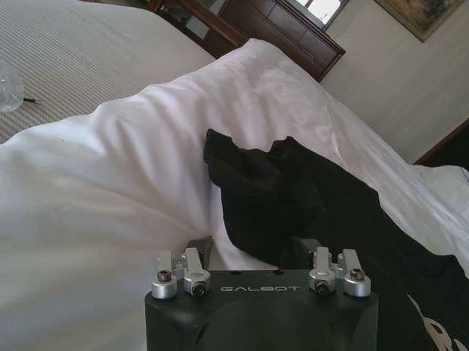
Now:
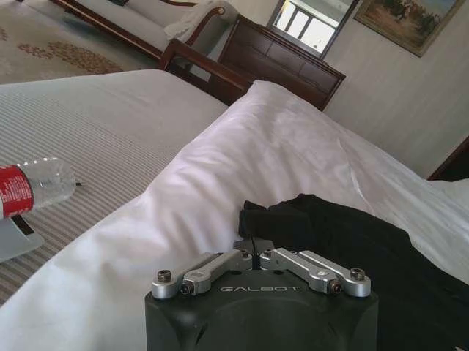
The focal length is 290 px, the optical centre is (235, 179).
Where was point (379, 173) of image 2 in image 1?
[361, 143]
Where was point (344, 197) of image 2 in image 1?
[320, 151]
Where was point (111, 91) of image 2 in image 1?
[88, 18]
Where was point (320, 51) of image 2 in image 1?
[324, 22]
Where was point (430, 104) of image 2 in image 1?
[424, 93]
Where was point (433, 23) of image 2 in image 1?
[442, 6]
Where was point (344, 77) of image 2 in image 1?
[343, 52]
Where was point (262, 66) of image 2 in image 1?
[262, 28]
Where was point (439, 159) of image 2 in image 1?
[422, 149]
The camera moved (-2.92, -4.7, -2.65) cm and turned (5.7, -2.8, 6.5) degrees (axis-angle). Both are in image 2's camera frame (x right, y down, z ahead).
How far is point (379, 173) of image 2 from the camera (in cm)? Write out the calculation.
Same point in image 1: (361, 143)
Lens distortion: small
With the camera's turn undone = (361, 143) rotated by (-5.7, 2.8, -6.5) degrees = (373, 157)
Parallax in y = 157 - 173 = -16 px
Pixels from centre = 157 - 179 = -22 px
Depth = (focal length * move down - pixels from centre * move ahead) / parallax = (290 * (-4.7) - (-22) * (-2.65)) / (-16) = (-1363 - 58.3) / (-16) = -1421.3 / (-16) = 88.8 cm
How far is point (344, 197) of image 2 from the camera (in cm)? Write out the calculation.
Same point in image 1: (320, 151)
Lens distortion: small
With the camera's turn undone = (320, 151) rotated by (-5.7, 2.8, -6.5) degrees = (333, 169)
Parallax in y = 169 - 197 = -28 px
Pixels from centre = 169 - 179 = -10 px
Depth = (focal length * move down - pixels from centre * move ahead) / parallax = (290 * (-4.7) - (-10) * (-2.65)) / (-28) = (-1363 - 26.5) / (-28) = -1389.5 / (-28) = 49.6 cm
